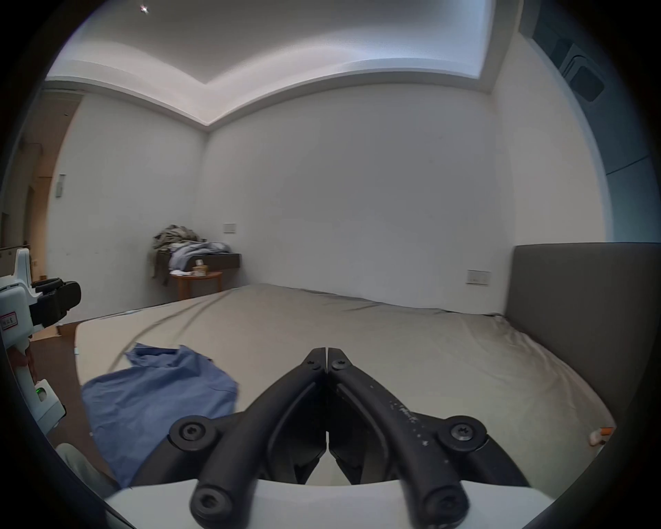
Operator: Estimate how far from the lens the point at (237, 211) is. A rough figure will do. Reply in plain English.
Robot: Depth: 1.7 metres.
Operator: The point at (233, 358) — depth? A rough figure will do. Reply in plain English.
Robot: That's 0.5 metres.
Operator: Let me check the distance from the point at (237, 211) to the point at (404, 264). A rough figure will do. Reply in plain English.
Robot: That's roughly 1.6 metres.
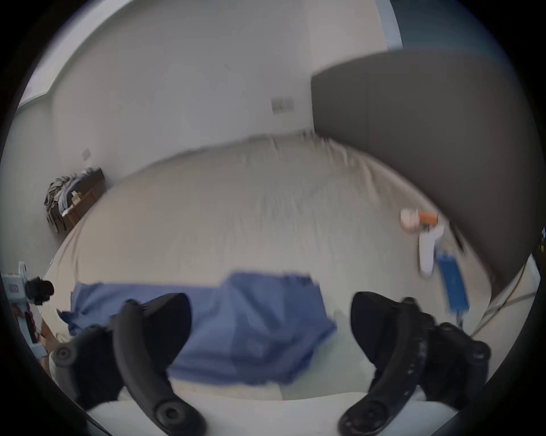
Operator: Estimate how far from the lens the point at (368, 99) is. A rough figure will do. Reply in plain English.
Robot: Depth: 0.5 metres.
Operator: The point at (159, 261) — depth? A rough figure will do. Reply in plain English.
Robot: That's 0.3 metres.
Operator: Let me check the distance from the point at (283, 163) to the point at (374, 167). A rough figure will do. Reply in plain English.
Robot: That's roughly 0.4 metres.
